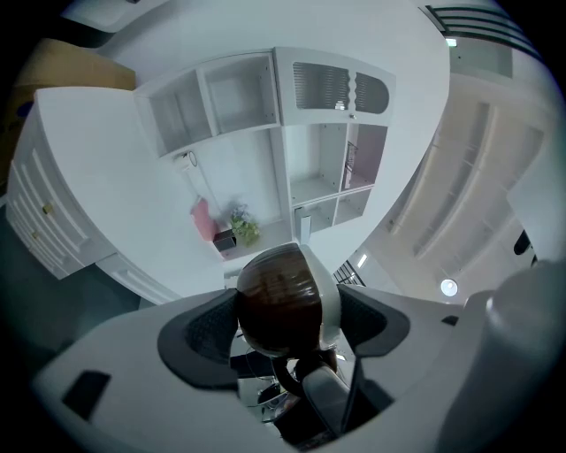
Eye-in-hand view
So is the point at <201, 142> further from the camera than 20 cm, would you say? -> yep
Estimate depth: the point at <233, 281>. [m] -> 1.348 m
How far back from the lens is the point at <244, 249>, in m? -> 0.931 m
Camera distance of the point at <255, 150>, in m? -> 0.710 m
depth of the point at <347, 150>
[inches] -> 25.0 in
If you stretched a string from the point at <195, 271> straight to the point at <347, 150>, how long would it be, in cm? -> 96.8 cm
